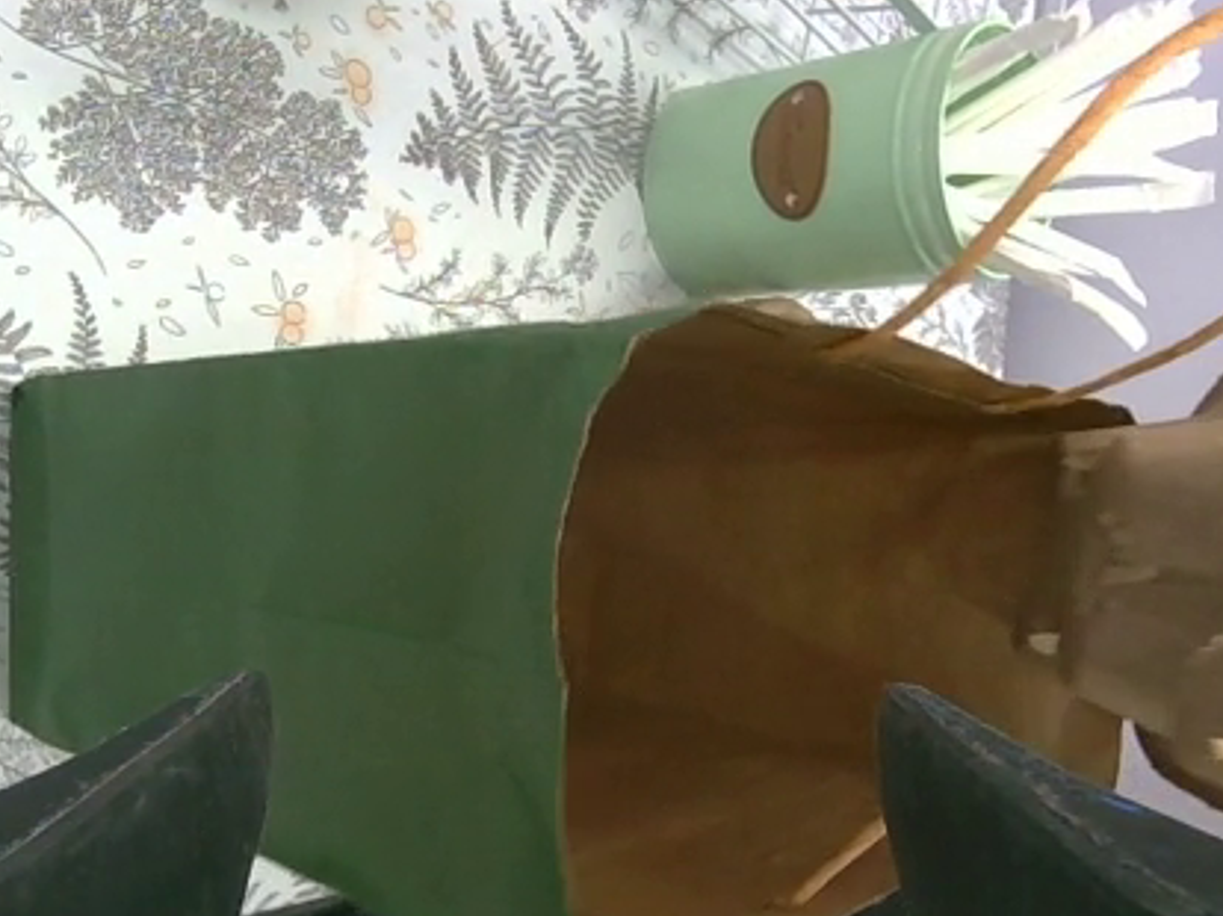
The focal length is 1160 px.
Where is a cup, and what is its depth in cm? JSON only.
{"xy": [790, 181], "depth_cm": 49.4}
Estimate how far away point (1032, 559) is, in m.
0.30
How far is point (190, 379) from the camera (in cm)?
27.5
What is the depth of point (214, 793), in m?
0.13
